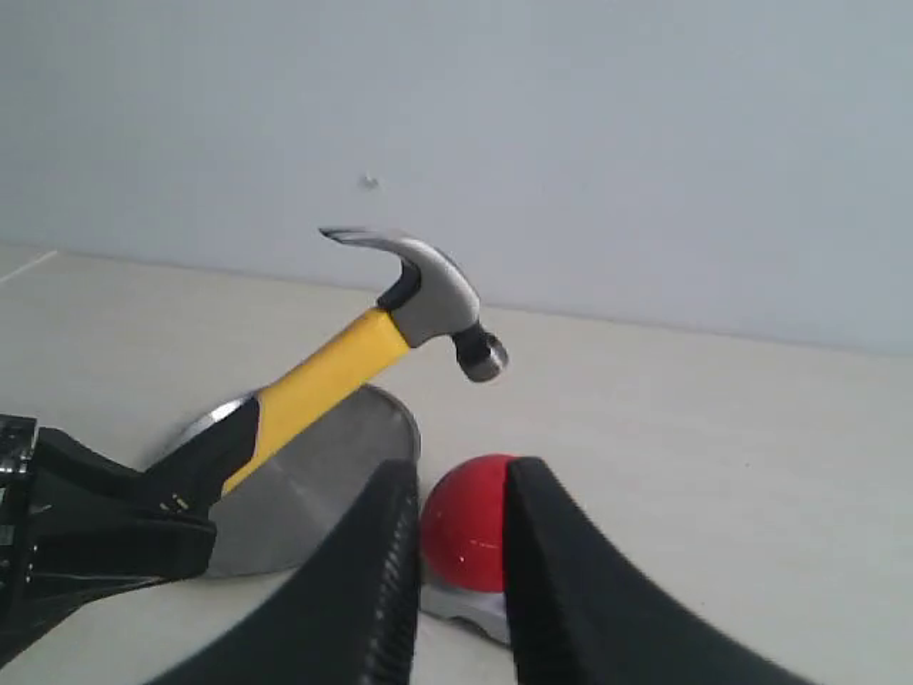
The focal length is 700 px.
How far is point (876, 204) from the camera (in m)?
0.53
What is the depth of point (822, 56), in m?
0.49
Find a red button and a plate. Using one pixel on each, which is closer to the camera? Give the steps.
Red button: at (467, 535), depth: about 37.7 cm
Plate: at (307, 487), depth: about 51.2 cm
Depths: 37.7 < 51.2
Closer: red button
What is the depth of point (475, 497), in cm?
38.6
